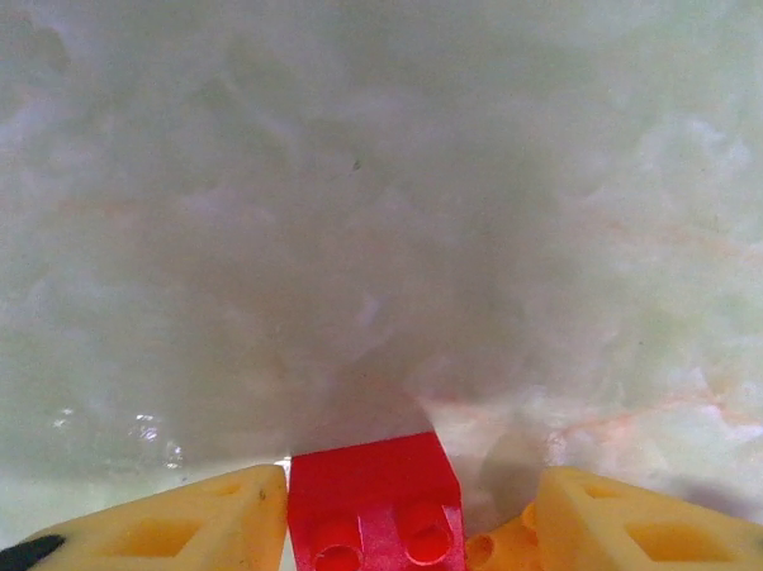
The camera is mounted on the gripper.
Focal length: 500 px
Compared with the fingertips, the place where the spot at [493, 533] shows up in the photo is lower.
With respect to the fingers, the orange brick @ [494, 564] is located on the right.
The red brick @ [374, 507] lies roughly 0.012m from the fingertips.
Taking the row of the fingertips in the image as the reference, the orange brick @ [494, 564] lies below it.
